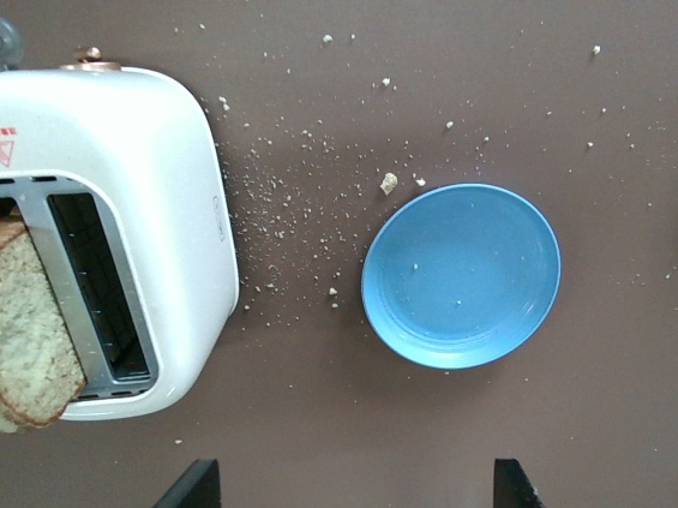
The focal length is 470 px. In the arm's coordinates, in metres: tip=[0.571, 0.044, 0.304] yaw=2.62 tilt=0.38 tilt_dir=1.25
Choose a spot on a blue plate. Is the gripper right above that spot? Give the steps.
Blue plate: pixel (462, 267)
Spot straight below the gripper: (349, 213)
Gap right in the image ≈ 0.110 m
Gap up in the image ≈ -0.059 m
Image right, in the arm's axes = (cos(yaw), sin(yaw)) = (cos(2.62), sin(2.62)) = (-0.867, 0.498)
Image up, in the arm's axes = (-sin(yaw), cos(yaw)) = (-0.498, -0.867)
Move = gap right * image right + gap up * image up = 0.110 * (-0.867, 0.498) + (-0.059) * (-0.498, -0.867) = (-0.066, 0.106) m
Goal = tip + move = (0.571, 0.044) + (-0.066, 0.106) = (0.505, 0.150) m
Distance to move = sqrt((-0.066)^2 + 0.106^2) = 0.125 m
Lined up (within 0.02 m)? 0.125 >= 0.02, so no
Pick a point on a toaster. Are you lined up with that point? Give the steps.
Toaster: pixel (111, 174)
Spot straight below the gripper: (349, 213)
Gap right in the image ≈ -0.128 m
Gap up in the image ≈ 0.076 m
Image right, in the arm's axes = (cos(yaw), sin(yaw)) = (cos(2.62), sin(2.62)) = (-0.867, 0.498)
Image up, in the arm's axes = (-sin(yaw), cos(yaw)) = (-0.498, -0.867)
Move = gap right * image right + gap up * image up = -0.128 * (-0.867, 0.498) + 0.076 * (-0.498, -0.867) = (0.073, -0.130) m
Goal = tip + move = (0.571, 0.044) + (0.073, -0.130) = (0.644, -0.086) m
Distance to move = sqrt(0.073^2 + (-0.130)^2) = 0.149 m
Lined up (within 0.02 m)? 0.149 >= 0.02, so no
